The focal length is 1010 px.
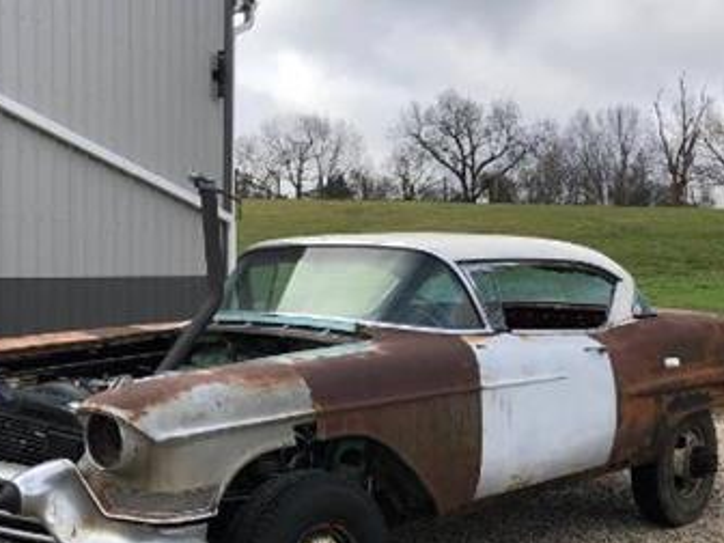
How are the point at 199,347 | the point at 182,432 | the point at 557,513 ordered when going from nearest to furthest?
1. the point at 182,432
2. the point at 199,347
3. the point at 557,513

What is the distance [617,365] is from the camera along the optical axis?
4747 mm

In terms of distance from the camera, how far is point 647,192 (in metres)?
66.2

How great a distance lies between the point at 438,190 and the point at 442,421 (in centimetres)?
6847

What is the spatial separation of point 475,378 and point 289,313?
0.94m

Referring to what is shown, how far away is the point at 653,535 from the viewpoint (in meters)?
5.24

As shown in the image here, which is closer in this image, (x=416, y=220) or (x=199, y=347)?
(x=199, y=347)

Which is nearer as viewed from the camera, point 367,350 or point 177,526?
point 177,526

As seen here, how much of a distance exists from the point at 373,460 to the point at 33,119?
654 cm

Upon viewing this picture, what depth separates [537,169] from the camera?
69013 mm

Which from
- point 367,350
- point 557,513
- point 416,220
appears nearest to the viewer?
point 367,350

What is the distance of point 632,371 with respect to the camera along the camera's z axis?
4825mm

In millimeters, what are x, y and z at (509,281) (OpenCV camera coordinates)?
(669, 50, 4756)

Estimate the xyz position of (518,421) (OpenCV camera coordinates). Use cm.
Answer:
(62, 60, 412)

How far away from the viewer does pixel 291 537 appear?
3140 mm

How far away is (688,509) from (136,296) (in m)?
6.62

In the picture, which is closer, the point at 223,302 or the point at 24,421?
the point at 24,421

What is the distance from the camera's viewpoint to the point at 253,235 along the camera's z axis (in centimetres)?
3247

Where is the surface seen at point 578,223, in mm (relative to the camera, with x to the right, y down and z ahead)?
(7750, -1698, 37978)

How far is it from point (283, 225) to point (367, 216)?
477 centimetres

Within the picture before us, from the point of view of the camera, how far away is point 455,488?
3.84 meters

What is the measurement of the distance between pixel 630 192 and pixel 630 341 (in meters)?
62.7

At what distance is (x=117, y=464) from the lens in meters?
2.94
